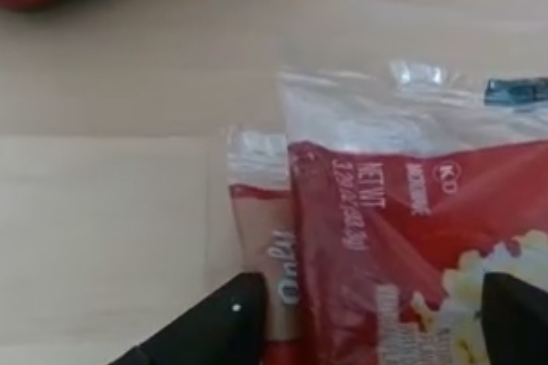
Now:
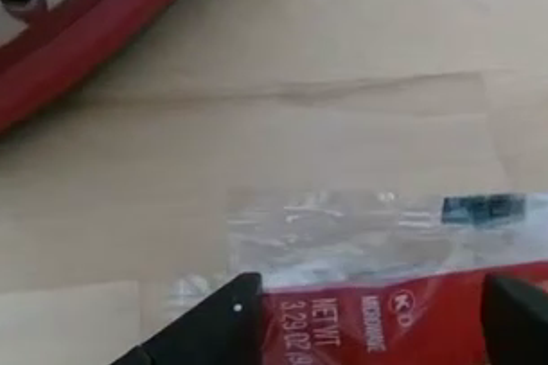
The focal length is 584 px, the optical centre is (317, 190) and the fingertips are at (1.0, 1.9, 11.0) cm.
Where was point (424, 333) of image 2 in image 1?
[467, 201]
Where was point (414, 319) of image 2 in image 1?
[458, 187]
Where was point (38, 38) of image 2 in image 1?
out of view
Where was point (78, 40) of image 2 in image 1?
out of view
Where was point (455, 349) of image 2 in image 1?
[496, 219]
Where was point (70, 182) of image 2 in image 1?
[148, 41]
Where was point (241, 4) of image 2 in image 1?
out of view
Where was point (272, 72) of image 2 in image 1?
out of view
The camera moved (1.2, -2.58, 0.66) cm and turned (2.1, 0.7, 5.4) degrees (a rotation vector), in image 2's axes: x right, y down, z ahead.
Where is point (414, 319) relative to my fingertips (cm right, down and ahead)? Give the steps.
Same point in image 1: (458, 187)
Lens distortion: small
Without the rotation = (458, 187) rotated by (-2.1, -0.7, -5.4) degrees = (451, 195)
Shift in y = 195 - 319 = -124 px
Pixels from centre = 195 - 190 = 5 px
Depth = (focal length * move down - pixels from centre * move ahead) / shift = (584 * (-2.58) - 5 * 0.66) / (-124) = (-1506.72 - 3.3) / (-124) = -1510.02 / (-124) = 12.2 cm
Right of the camera = (x - centre x) * depth / focal length = (414 - 317) * 12.2 / 584 = 2.0 cm
Down from the camera = (y - centre y) * depth / focal length = (319 - 190) * 12.2 / 584 = 2.7 cm
Offset = (right, down, depth) - fingertips = (2.0, 2.7, 12.2) - (1.0, 1.9, 11.0) = (1.0, 0.8, 1.2) cm
Between the fingers? maybe
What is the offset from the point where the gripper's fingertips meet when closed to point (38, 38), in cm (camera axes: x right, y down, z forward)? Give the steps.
Same point in image 1: out of view, so can't triangulate
Depth by eye: about 11.9 cm
Right of the camera = (x - centre x) * depth / focal length = (38 - 317) * 11.9 / 584 = -5.7 cm
Down from the camera = (y - centre y) * depth / focal length = (38 - 190) * 11.9 / 584 = -3.1 cm
Offset = (right, down, depth) - fingertips = (-5.7, -3.1, 11.9) - (1.0, 1.9, 11.0) = (-6.7, -5.0, 0.9) cm
Between the fingers? no
